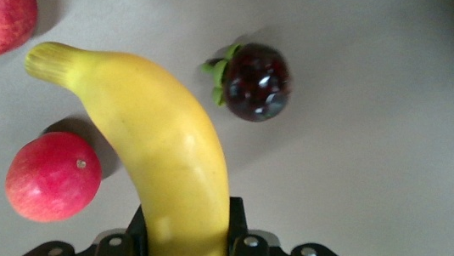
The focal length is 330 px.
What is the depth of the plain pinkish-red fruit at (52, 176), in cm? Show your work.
True size ≈ 7.3 cm
Opposite edges: (32, 141), (74, 214)
Apparent size = sqrt((74 - 32)^2 + (214 - 141)^2) = 84 px
Depth = focal length * true size / apparent size = 330 * 7.3 / 84 = 28.7 cm
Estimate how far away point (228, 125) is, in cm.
31.6
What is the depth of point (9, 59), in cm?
28.6
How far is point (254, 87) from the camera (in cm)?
24.2
